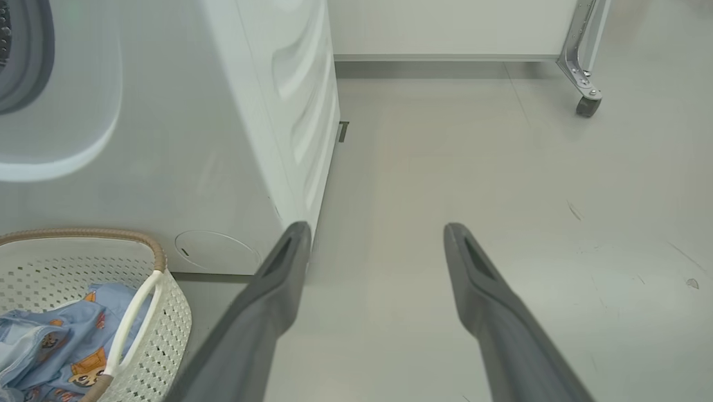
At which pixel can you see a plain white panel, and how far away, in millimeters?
(462,1), 753 millimeters

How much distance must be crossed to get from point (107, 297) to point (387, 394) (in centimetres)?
36.0

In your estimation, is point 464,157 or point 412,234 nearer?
point 412,234

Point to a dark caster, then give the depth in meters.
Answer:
(587,105), 0.752 meters

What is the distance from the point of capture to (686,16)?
1185 mm

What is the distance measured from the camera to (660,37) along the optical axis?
1056 mm

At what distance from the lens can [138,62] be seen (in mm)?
259

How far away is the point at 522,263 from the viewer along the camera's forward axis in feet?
1.685

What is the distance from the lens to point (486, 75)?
0.921 metres

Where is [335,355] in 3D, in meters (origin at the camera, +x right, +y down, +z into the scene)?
(-0.027, 0.197, 0.436)

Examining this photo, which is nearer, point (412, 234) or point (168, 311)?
point (168, 311)

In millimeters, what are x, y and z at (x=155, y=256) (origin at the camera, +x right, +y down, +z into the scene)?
(-225, 62, 381)

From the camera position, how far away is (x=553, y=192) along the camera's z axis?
61.1 centimetres

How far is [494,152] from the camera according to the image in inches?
27.38

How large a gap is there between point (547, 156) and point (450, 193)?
0.235m

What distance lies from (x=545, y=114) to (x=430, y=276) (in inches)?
20.94

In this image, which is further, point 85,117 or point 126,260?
point 126,260

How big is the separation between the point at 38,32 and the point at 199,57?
137 millimetres

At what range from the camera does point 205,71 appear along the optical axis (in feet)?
0.866
